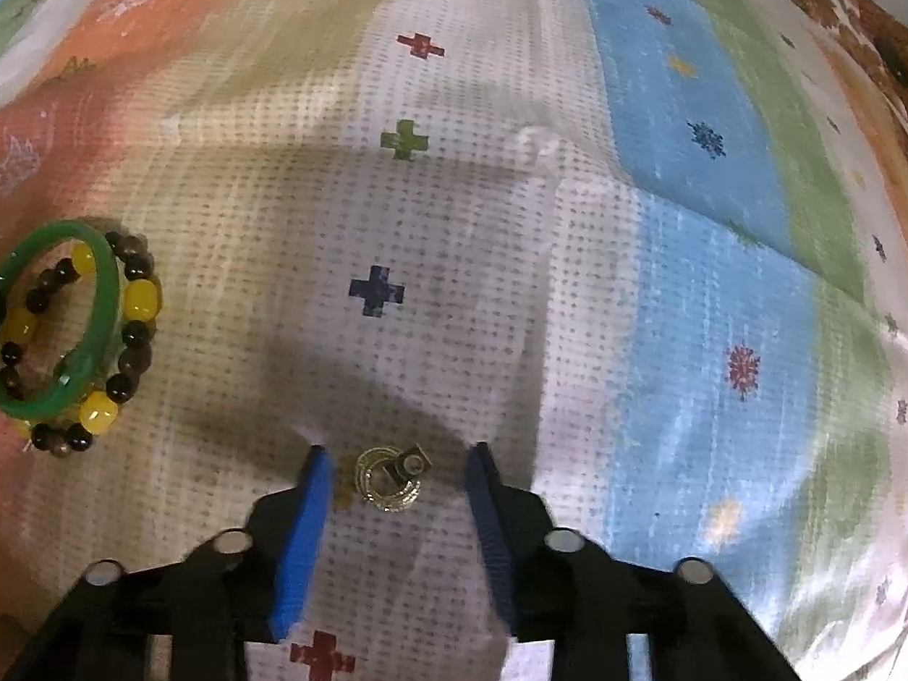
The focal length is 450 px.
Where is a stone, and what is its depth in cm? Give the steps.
Pixel: (389, 481)
Edge pixels: (354, 479), (420, 478)
Span in the image = √((420 - 354)² + (479 - 478)²) = 66 px
True span ≈ 1.9 cm
Depth = focal length × true span / span in the image = 450 × 1.9 / 66 = 13.0 cm
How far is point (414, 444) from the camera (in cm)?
12.4
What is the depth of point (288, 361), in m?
0.13
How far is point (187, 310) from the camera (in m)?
0.13
